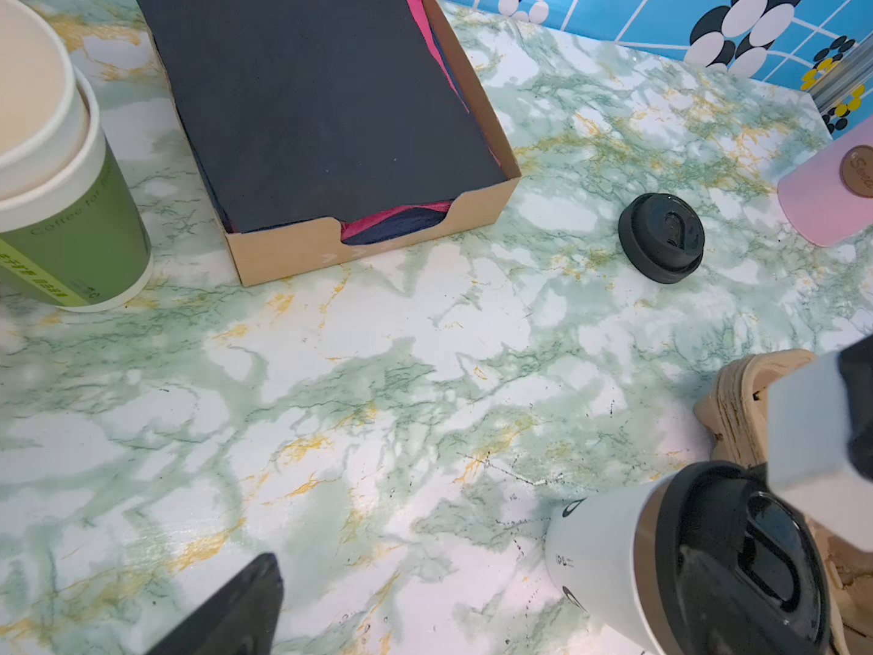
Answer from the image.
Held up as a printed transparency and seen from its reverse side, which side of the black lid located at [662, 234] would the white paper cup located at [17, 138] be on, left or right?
right

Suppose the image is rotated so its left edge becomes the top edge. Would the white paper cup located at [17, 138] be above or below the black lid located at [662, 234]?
above

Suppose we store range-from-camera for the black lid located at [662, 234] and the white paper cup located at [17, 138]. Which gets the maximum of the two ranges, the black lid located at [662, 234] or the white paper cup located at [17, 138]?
the black lid

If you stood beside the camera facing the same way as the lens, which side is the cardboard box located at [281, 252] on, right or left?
left

